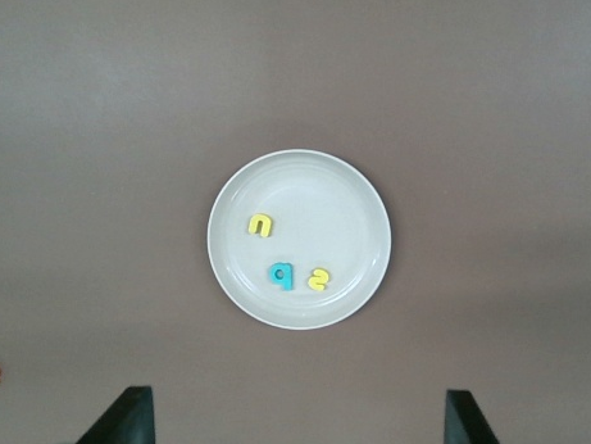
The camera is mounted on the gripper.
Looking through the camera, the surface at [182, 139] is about 0.556 m away.
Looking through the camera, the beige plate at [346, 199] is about 0.541 m away.
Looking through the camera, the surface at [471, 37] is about 0.505 m away.
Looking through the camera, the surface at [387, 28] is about 0.513 m away.
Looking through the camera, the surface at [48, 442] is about 0.640 m away.
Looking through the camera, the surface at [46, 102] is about 0.565 m away.
